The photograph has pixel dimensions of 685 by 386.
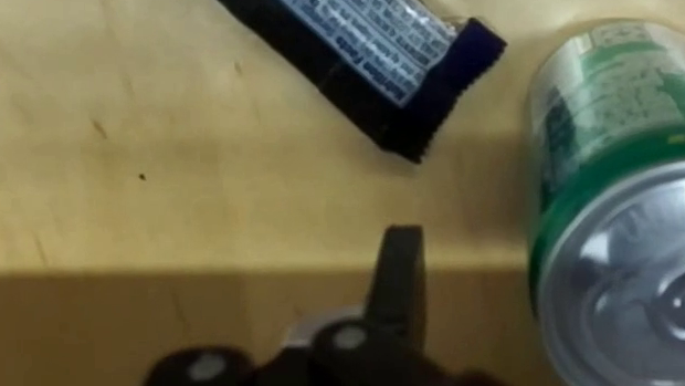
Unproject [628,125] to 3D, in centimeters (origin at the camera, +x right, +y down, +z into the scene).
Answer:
(5.2, -1.2, 14.2)

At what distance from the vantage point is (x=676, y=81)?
15.6 cm

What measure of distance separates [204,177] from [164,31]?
1.76 inches

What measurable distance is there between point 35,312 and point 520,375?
6.29 inches

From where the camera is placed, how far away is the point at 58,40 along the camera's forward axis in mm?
245

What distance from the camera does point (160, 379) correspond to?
11.2 cm

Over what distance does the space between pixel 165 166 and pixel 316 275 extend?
5.6 centimetres

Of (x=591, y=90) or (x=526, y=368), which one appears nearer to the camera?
(x=591, y=90)

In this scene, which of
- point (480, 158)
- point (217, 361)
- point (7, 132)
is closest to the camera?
point (217, 361)

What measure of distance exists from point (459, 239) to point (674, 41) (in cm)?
8.9

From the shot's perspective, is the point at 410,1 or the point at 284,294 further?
the point at 284,294

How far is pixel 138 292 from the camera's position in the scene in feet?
0.908

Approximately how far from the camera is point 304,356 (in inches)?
4.78

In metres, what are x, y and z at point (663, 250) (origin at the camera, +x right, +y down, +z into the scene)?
(0.054, 0.010, 0.131)

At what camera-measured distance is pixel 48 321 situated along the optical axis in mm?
289

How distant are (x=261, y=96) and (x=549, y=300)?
0.419ft

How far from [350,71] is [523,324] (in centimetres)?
10.3

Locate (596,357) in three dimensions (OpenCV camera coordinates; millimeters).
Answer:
(45, 29, 139)

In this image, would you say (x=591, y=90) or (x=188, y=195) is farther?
(x=188, y=195)

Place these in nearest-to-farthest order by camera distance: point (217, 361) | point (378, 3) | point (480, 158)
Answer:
point (217, 361), point (378, 3), point (480, 158)

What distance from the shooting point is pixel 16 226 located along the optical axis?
0.274 meters

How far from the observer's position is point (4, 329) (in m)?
0.293

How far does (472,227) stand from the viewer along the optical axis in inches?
9.65
